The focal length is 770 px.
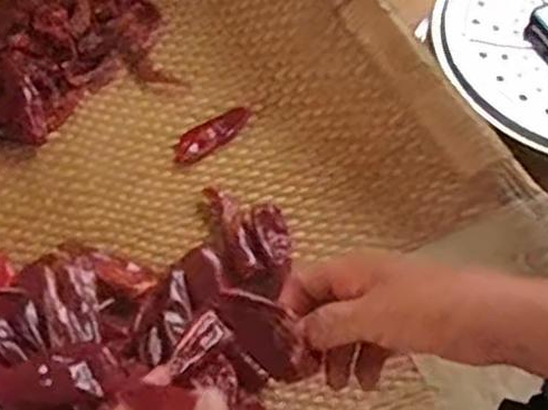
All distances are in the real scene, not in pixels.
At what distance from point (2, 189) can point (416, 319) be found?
0.378 meters

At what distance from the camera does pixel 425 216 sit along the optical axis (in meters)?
0.612

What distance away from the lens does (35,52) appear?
0.666 m

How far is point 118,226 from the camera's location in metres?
0.616

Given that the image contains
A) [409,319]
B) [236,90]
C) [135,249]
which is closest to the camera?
[409,319]

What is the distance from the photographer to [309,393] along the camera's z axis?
21.71 inches

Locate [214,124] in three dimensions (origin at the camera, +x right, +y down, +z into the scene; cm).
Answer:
(-5.1, -7.0, 65.7)

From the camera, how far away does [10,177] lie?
635 millimetres

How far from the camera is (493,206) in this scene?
0.579m

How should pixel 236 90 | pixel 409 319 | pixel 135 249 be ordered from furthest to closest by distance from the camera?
1. pixel 236 90
2. pixel 135 249
3. pixel 409 319

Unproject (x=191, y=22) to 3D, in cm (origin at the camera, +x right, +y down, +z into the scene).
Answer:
(-7.9, -17.4, 71.4)

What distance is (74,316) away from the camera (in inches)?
19.81

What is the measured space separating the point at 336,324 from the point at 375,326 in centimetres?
2.2

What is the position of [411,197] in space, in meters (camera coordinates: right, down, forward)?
(0.107, -0.007, 0.617)

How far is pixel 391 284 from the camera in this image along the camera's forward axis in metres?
0.419

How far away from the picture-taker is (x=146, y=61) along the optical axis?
0.691 m

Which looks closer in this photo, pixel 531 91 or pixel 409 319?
pixel 409 319

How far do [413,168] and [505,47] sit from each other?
129 millimetres

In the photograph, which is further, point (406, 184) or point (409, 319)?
point (406, 184)

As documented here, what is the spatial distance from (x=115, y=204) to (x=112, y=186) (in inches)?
0.69

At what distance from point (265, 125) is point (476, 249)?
8.08 inches

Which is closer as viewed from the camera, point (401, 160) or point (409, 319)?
point (409, 319)

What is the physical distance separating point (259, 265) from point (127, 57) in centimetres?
24.7
